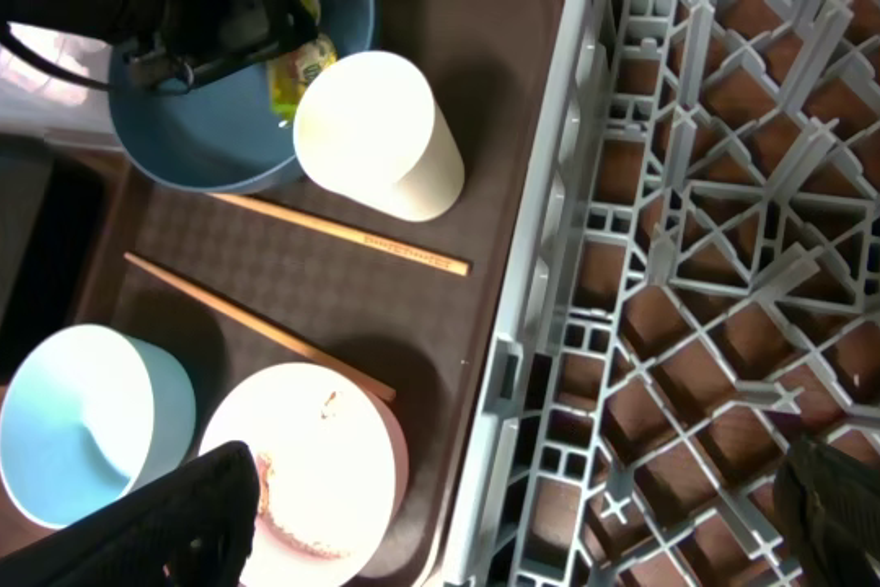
Work out how much the end effector should move sideways and vertically to point at the cup at (377,152). Answer in mm. A rough figure will do. Number only. Use signs: + is right and down.
Answer: (-70, -23)
how far ahead of the gripper tips is the cup at (377,152) along its axis
Answer in mm. A rough figure will do. Number only.
Answer: 210
